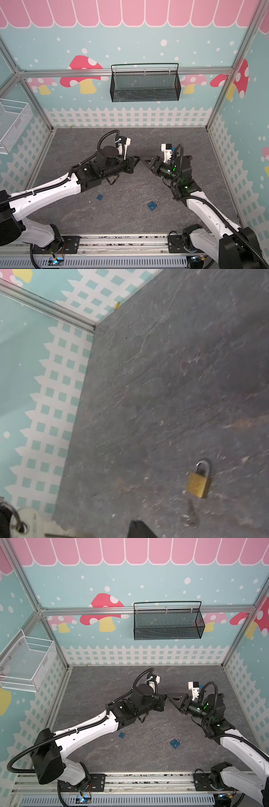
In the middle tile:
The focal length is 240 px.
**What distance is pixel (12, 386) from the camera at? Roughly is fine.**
It's 72 centimetres away.

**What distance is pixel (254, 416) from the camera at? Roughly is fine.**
It's 33 centimetres away.

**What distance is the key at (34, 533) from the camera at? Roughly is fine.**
It's 9 centimetres away.

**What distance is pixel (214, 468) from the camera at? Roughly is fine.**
It's 35 centimetres away.

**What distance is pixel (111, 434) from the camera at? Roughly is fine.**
It's 56 centimetres away.

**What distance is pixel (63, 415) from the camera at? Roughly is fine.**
It's 82 centimetres away.

